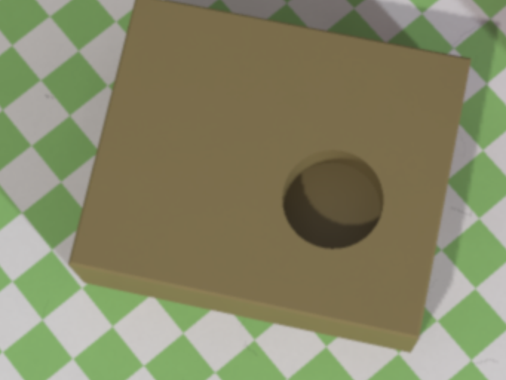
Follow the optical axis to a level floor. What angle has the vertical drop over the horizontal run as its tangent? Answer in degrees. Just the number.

77

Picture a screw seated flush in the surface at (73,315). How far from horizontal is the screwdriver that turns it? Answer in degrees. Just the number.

90

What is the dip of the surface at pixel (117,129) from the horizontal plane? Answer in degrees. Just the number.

0

